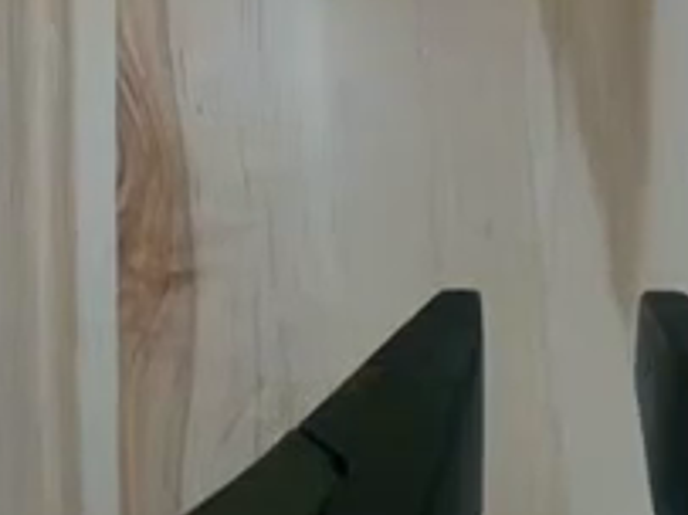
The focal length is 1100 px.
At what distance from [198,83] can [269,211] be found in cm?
3.2

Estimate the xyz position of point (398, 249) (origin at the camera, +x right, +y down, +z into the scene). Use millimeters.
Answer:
(12, -2, 230)

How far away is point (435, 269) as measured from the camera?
0.229 meters

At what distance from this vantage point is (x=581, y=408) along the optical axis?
0.225 metres

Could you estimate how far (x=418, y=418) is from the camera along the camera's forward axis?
0.253ft

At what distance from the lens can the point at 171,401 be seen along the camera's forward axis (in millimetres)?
224

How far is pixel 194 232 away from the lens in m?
0.229

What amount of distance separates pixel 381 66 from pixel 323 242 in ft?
0.133

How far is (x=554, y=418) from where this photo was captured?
0.224m

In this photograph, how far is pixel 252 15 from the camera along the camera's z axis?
0.238m

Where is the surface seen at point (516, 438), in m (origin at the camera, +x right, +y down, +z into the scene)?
(0.035, 0.036, 0.223)

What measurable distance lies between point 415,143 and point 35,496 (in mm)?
101

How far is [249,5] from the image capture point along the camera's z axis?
0.238 metres

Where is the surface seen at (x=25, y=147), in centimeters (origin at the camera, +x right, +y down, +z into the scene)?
(-6.4, -2.3, 23.2)

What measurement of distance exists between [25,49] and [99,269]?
0.050 metres

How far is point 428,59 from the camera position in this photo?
0.777 feet

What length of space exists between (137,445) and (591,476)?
9.0 centimetres

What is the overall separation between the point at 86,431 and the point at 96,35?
8.1 centimetres
